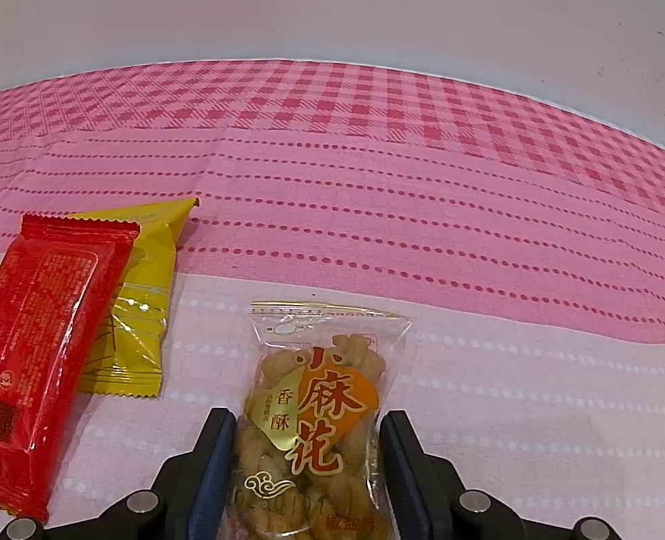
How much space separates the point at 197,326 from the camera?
0.149 m

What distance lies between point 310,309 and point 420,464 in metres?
0.071

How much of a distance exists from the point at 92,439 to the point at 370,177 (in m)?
0.185

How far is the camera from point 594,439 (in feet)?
0.404

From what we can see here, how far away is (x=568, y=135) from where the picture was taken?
0.307 m

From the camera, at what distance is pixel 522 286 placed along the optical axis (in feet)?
0.575

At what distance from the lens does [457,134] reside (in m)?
0.277

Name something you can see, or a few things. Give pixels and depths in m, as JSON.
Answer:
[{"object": "yellow wrapper", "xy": [146, 290], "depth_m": 0.145}]

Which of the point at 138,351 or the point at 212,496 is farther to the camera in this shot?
the point at 138,351

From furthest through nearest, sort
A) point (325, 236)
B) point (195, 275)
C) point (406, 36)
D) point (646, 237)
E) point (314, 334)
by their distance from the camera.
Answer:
point (406, 36) > point (646, 237) > point (325, 236) > point (195, 275) > point (314, 334)

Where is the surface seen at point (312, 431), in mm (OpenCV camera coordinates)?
(-5, 40, 98)

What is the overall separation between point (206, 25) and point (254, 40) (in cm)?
5.3

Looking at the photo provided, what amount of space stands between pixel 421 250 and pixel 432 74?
0.886 feet

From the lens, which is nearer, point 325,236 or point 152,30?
point 325,236

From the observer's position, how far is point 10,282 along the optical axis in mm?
124

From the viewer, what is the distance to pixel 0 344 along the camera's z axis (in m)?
0.111

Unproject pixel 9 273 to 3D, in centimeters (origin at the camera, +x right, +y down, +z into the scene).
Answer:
(-12.3, -0.2, 12.7)

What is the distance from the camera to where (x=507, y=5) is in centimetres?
31.6
